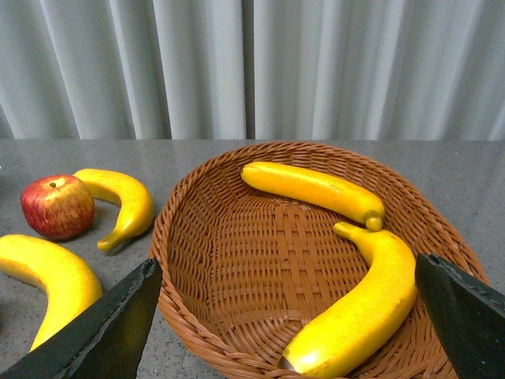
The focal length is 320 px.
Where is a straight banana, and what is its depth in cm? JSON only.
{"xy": [312, 190], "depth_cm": 37.8}
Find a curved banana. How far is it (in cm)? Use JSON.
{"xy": [363, 317], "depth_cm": 21.6}
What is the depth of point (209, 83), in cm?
63.1
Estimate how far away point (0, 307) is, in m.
0.283
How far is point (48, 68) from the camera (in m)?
0.623
